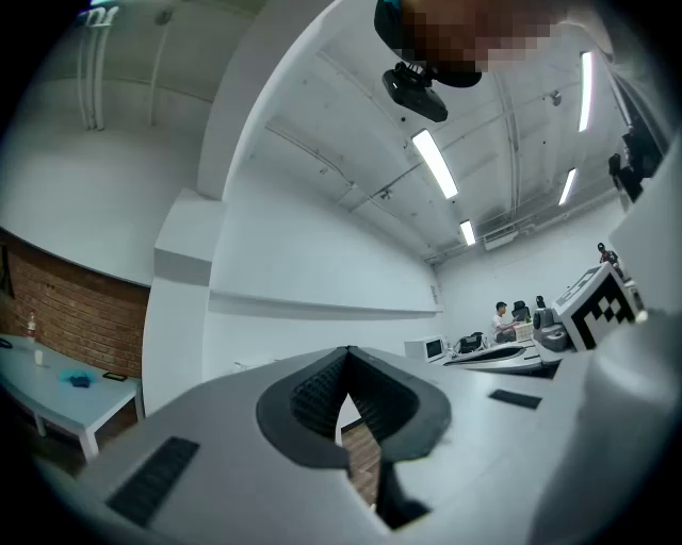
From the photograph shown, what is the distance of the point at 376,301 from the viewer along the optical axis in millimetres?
2205

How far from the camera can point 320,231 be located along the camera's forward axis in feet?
6.258

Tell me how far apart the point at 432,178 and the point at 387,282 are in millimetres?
1792

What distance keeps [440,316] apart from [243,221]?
5261 millimetres

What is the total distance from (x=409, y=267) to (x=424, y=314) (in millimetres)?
1250

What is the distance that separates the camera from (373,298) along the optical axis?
2179 mm

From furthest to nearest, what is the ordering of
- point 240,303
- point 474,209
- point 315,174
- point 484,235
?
point 484,235 > point 474,209 > point 315,174 > point 240,303

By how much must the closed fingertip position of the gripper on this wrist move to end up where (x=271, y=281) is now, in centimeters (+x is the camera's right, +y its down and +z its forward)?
(-61.8, 4.3, 118.8)

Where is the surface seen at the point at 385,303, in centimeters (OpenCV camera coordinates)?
(63.0, 50.5, 233.3)

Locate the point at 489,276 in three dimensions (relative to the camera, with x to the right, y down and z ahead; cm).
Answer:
(403.3, 16.7, 353.0)

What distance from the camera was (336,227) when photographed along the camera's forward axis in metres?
2.153

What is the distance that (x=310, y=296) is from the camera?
1.517 metres

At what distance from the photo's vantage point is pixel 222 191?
944mm

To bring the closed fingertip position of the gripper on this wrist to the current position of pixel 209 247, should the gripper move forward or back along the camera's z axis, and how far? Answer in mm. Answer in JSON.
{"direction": "forward", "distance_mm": 777}

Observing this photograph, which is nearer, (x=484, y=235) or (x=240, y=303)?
(x=240, y=303)

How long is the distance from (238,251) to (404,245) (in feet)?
11.359

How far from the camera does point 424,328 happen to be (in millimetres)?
3367

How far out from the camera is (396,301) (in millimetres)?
2577

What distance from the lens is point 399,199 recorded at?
2453 mm

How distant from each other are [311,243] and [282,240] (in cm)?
34.4

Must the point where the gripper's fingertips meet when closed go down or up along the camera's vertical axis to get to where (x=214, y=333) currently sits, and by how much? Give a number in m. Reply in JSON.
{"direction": "down", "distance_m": 0.432}

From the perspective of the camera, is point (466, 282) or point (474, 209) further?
point (466, 282)

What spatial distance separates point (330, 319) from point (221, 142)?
181.7 cm

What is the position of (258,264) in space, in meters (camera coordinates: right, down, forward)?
(-0.713, -0.048, 1.265)

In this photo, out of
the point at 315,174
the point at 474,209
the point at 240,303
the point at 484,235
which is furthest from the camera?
the point at 484,235

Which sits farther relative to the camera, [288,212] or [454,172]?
[454,172]

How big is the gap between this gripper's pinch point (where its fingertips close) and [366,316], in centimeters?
218.2
